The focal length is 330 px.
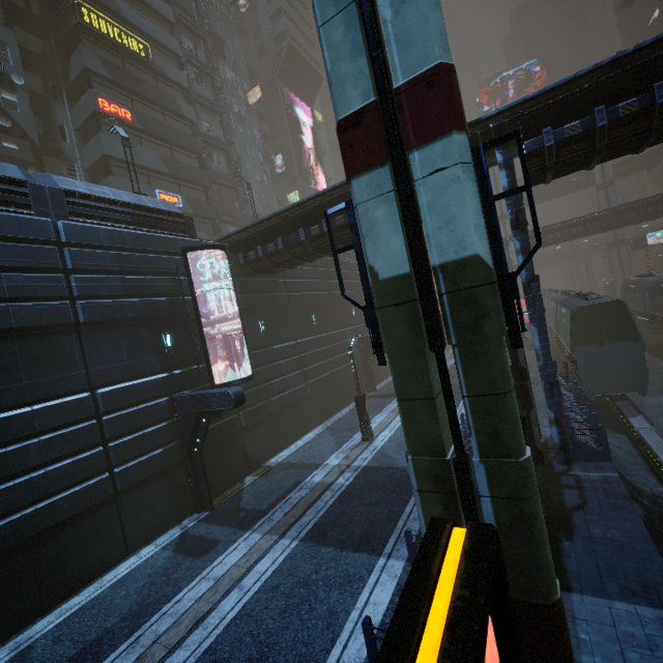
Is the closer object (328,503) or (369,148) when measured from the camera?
(369,148)

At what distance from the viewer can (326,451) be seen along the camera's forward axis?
17531mm

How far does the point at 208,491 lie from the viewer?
13617mm

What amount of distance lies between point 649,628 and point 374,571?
5362mm

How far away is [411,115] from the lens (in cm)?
560

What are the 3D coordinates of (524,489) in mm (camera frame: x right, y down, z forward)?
(3183, 2602, 5461)

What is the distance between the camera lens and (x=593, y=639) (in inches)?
234

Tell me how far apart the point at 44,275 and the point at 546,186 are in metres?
66.9

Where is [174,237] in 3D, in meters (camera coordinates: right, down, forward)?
(-7.16, -4.28, 15.12)

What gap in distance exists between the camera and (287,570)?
9297 millimetres

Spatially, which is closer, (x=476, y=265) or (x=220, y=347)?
(x=476, y=265)

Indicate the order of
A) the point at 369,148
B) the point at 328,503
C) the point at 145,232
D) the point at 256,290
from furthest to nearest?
1. the point at 256,290
2. the point at 145,232
3. the point at 328,503
4. the point at 369,148

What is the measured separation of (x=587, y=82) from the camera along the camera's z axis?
399 inches

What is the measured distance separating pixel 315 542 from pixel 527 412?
8505mm

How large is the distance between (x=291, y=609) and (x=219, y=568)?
3216 millimetres

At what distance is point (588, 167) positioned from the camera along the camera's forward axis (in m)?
12.1

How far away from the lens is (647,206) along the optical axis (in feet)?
104

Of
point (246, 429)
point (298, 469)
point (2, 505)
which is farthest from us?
point (246, 429)

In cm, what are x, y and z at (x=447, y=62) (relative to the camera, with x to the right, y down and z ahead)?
(186, -433, 534)

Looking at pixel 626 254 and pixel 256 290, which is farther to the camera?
pixel 626 254

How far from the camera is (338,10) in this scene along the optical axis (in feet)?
19.8

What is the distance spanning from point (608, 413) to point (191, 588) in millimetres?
20209

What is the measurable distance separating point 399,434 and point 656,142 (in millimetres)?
15267
